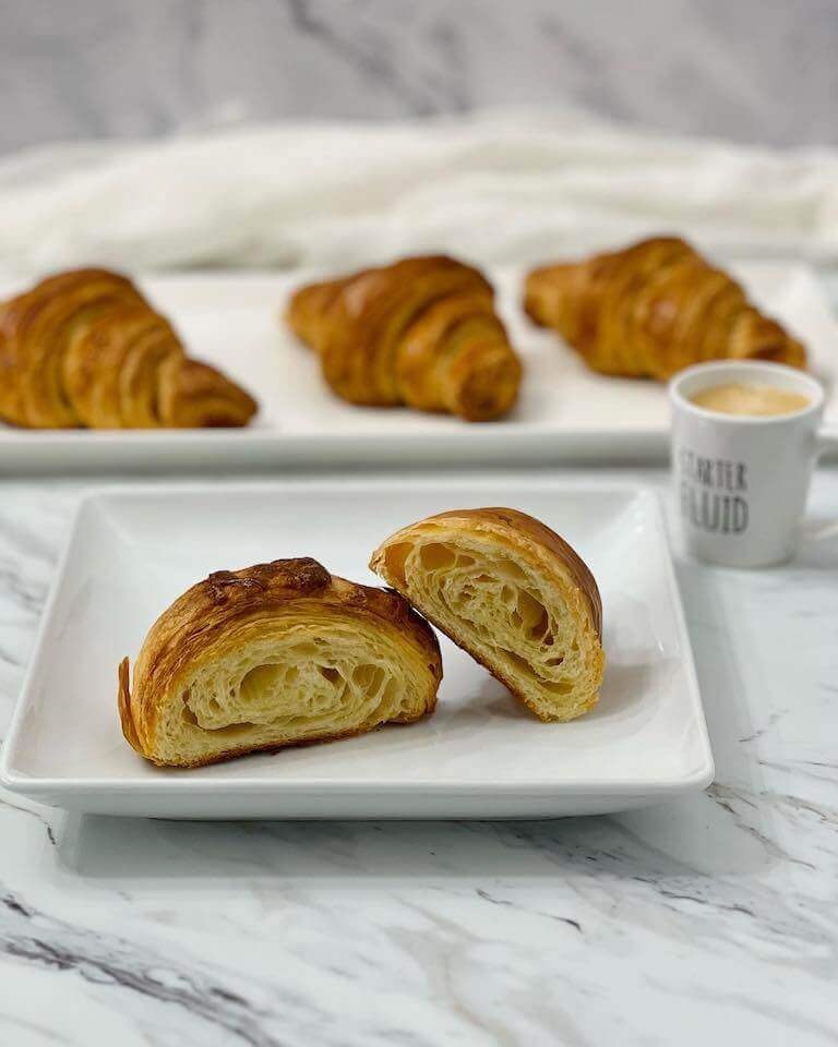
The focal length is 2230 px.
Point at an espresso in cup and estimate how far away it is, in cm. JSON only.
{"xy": [743, 458], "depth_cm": 69.7}
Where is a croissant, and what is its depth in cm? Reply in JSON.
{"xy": [275, 664], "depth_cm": 60.2}
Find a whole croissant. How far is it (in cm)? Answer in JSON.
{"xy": [655, 311], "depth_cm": 84.5}
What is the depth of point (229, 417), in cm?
81.0
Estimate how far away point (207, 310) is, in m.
0.94
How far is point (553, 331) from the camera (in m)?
0.91
